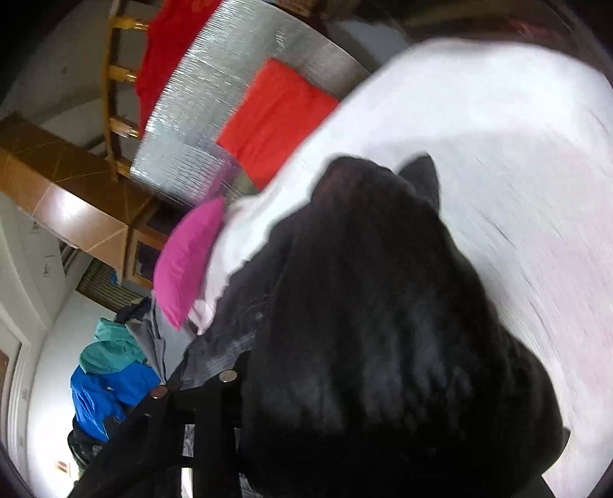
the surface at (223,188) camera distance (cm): 101.2
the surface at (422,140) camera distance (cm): 19.9
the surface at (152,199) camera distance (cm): 97.0
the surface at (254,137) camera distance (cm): 70.4
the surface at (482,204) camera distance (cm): 12.8
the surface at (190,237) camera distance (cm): 59.6
